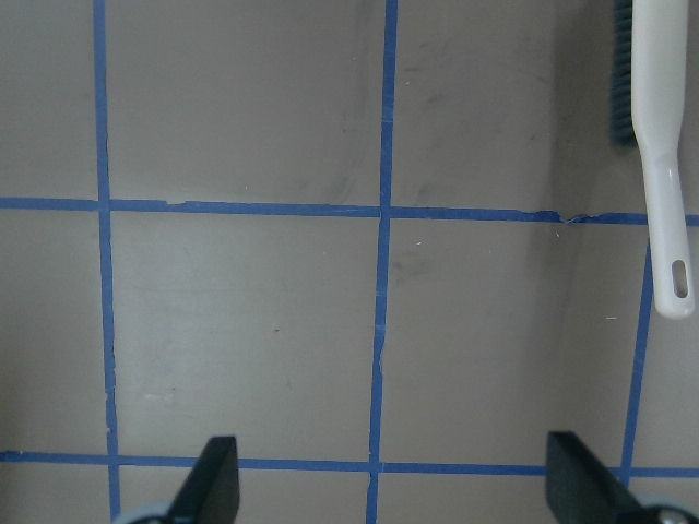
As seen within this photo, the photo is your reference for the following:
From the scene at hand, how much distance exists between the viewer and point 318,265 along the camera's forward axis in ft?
1.471

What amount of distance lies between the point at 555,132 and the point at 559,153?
0.059 ft

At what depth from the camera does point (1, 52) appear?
0.418m

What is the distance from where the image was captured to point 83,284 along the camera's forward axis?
1.479 feet

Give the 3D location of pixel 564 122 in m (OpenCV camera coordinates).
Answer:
(0.178, -0.116, 0.431)

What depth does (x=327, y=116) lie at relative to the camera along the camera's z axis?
430 millimetres

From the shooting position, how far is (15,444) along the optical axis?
0.474m

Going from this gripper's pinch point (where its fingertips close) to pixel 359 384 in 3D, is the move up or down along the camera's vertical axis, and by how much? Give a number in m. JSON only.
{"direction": "down", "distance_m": 0.056}

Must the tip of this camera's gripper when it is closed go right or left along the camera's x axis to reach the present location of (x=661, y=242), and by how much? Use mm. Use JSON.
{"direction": "right", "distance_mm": 214}

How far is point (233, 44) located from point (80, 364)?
31.7 cm

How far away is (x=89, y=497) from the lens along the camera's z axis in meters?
0.481

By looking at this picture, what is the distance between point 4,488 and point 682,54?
698 millimetres

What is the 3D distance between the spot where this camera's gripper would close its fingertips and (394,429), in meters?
0.327

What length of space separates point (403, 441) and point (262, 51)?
369mm

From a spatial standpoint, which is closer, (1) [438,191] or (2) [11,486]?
(1) [438,191]

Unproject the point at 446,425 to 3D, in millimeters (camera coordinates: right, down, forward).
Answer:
(84, 155, 470)

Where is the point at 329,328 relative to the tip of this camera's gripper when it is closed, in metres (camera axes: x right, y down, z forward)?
(-0.035, 0.003, 0.297)

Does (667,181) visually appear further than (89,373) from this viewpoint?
No

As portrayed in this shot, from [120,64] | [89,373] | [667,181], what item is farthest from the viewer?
[89,373]

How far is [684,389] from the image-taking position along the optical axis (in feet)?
1.523

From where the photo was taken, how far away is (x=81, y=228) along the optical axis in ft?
1.454

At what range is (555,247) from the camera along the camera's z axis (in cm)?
44.6

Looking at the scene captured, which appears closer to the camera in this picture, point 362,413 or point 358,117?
point 358,117

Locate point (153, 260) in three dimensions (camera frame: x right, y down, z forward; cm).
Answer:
(-17.9, 0.2, 44.8)

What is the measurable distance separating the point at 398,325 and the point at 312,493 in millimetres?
183

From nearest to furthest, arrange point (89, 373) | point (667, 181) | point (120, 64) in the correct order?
1. point (667, 181)
2. point (120, 64)
3. point (89, 373)

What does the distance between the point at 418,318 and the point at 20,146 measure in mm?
377
